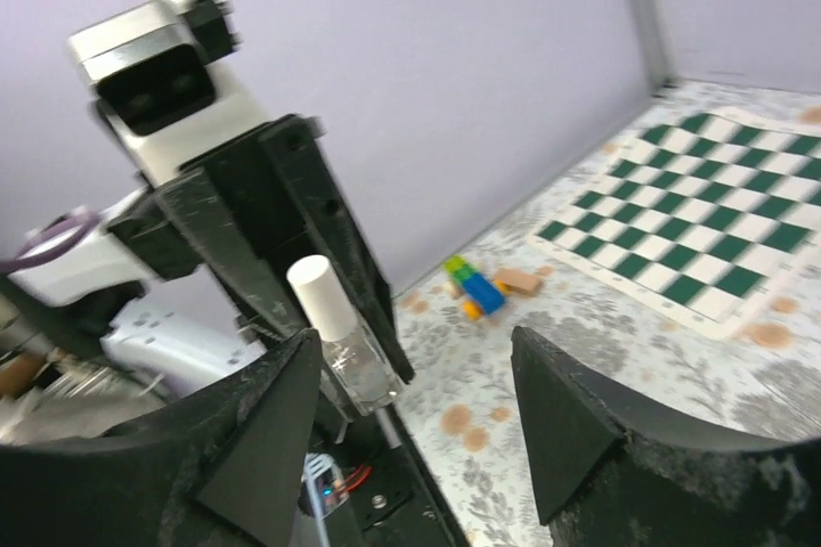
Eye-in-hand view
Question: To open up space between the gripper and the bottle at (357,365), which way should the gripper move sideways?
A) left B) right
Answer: B)

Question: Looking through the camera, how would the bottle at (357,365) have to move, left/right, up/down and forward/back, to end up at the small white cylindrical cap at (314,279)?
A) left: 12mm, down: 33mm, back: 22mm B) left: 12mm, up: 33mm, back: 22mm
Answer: B)

